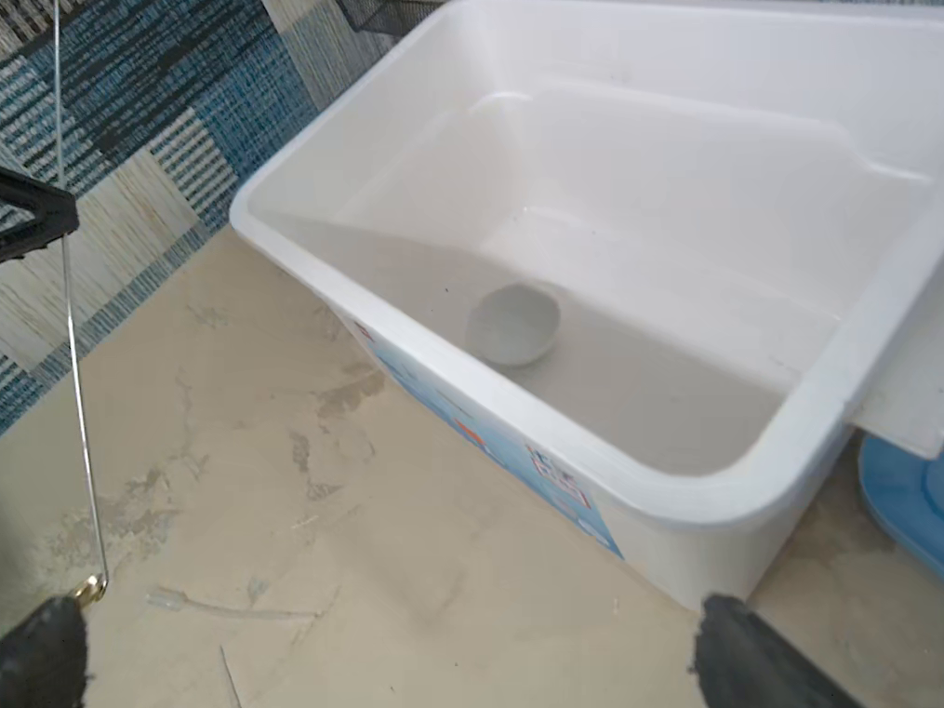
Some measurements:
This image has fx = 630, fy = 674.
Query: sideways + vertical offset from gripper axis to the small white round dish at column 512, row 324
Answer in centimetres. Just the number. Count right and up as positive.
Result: (8.8, -13.4)
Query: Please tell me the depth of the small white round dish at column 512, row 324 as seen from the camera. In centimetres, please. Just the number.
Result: 43.9
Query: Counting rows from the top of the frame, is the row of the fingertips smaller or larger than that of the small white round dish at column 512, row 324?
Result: larger
